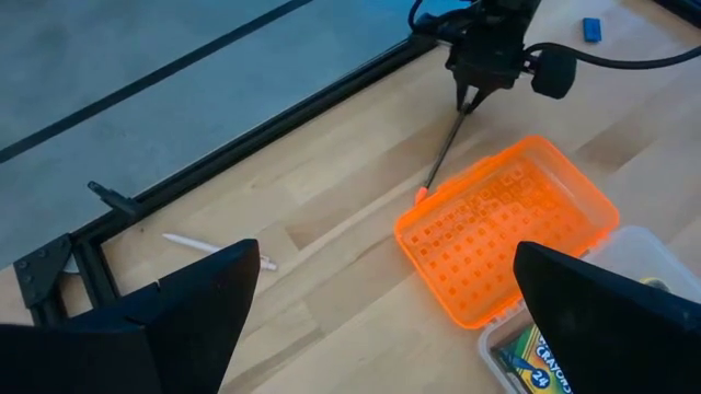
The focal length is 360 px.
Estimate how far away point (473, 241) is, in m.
0.396
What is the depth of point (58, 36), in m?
1.701
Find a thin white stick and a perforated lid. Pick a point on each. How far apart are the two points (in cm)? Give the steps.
Thin white stick: pixel (176, 239), depth: about 41.1 cm
Perforated lid: pixel (521, 197), depth: about 41.6 cm
Difference across the image: about 40.7 cm
Depth difference = 41.6 - 41.1 = 0.5 cm
Total distance = sqrt(difference across the image^2 + depth difference^2) = sqrt(40.7^2 + 0.5^2) = 40.7 cm
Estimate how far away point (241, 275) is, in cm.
9.7
